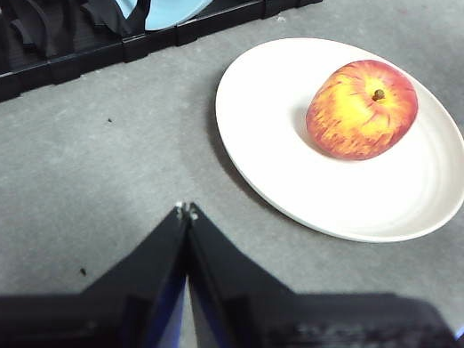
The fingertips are 0.138 metres off the table.
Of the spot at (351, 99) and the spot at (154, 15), the spot at (154, 15) is lower.
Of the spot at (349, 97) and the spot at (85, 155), the spot at (85, 155) is lower.
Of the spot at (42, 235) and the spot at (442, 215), the spot at (442, 215) is higher.
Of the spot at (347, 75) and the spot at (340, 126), the spot at (340, 126) is lower.
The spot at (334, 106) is 0.055 metres above the table.
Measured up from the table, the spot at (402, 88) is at 0.068 metres.
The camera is 0.258 metres above the table.
